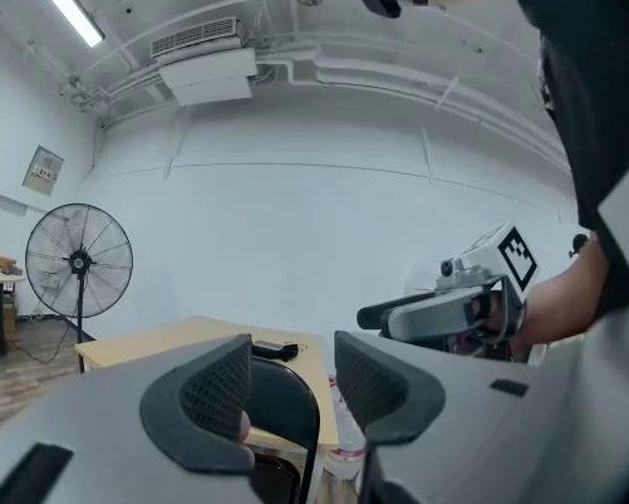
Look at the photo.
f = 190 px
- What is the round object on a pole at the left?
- a standing fan
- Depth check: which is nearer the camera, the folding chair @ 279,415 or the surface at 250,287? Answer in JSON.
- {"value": "folding chair @ 279,415"}
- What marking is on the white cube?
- It has a black and white square code marker.
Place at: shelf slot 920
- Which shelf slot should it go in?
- slot 920
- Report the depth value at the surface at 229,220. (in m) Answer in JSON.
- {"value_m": 1.58}
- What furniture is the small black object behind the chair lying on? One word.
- table
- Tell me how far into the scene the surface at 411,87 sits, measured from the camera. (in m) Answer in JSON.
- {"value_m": 1.33}
